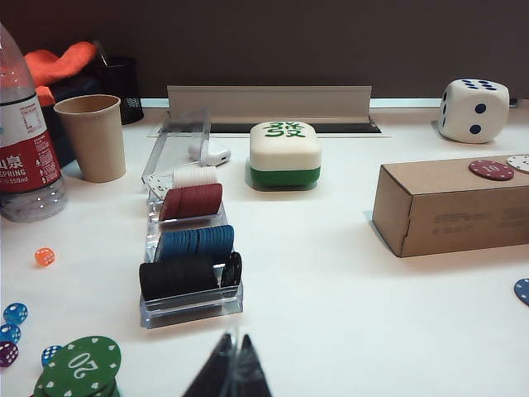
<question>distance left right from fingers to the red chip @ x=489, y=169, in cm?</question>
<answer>right 21.1 cm</answer>
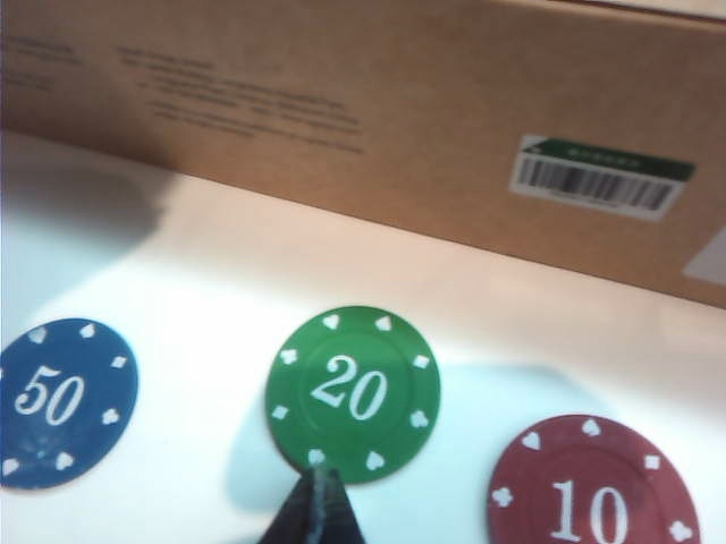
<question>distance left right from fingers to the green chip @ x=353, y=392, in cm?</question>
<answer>right 0.5 cm</answer>
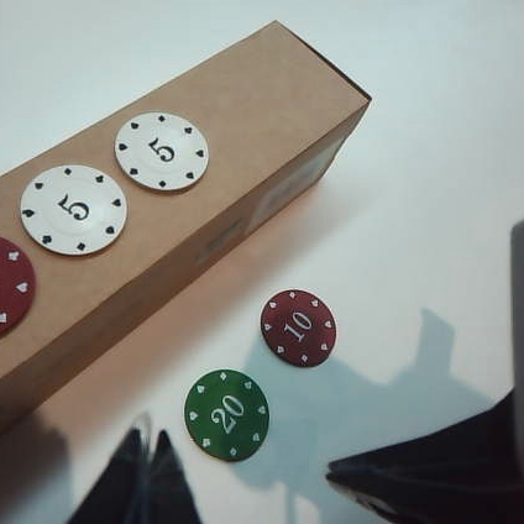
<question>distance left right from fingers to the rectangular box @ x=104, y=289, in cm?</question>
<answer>left 2.6 cm</answer>
